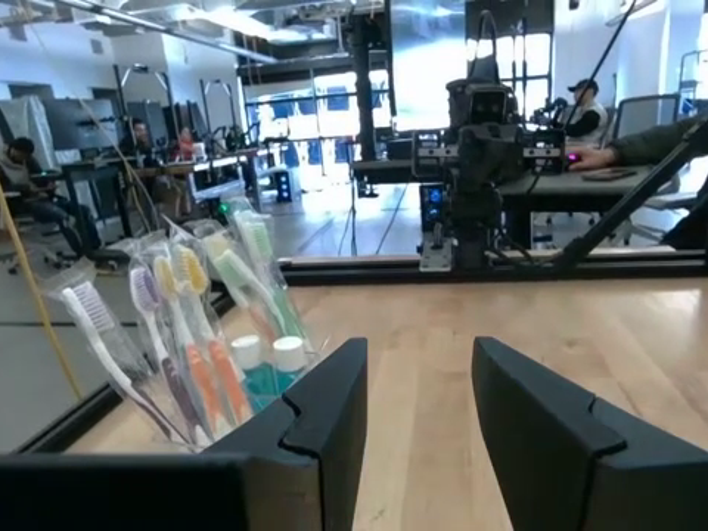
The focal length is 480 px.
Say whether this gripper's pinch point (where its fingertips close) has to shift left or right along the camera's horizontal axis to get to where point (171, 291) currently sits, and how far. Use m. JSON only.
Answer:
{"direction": "left", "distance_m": 0.127}

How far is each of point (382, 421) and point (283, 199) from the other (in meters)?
4.795

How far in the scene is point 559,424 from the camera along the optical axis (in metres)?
0.065

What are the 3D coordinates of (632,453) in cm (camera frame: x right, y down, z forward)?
(3.4, 2.3, 5.7)

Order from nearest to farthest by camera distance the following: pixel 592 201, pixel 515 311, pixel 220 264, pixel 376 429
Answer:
pixel 220 264 → pixel 376 429 → pixel 515 311 → pixel 592 201

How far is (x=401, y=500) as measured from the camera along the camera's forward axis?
327 millimetres

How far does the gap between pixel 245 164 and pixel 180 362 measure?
494.1 cm

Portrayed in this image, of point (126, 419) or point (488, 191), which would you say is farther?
point (488, 191)

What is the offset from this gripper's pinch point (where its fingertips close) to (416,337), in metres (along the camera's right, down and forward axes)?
(0.062, 0.066, 0.467)

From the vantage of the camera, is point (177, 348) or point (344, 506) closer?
point (344, 506)

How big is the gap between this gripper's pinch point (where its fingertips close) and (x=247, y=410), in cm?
23.7

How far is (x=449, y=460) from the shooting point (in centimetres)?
36.0

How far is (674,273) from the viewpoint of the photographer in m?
0.683

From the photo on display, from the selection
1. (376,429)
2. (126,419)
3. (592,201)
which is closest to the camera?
(376,429)

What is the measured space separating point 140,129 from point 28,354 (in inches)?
103.39

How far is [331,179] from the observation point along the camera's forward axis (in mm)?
4971

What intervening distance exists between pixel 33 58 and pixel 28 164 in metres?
1.567

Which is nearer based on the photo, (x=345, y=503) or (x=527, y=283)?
(x=345, y=503)

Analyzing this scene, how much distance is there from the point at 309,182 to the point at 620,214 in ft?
14.743

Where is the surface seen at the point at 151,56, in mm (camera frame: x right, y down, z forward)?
(-2123, -2189, 5084)

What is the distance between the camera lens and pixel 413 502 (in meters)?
0.324

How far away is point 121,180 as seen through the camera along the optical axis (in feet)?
14.854

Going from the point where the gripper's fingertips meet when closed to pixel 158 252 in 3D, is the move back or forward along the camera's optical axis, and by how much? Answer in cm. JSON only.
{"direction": "forward", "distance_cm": 20.0}

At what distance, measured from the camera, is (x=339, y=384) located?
80 mm

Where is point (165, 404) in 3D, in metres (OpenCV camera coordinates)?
(-0.118, 0.088, 0.303)

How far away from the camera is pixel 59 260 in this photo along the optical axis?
4420mm

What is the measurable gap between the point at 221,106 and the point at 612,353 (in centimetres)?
527.4
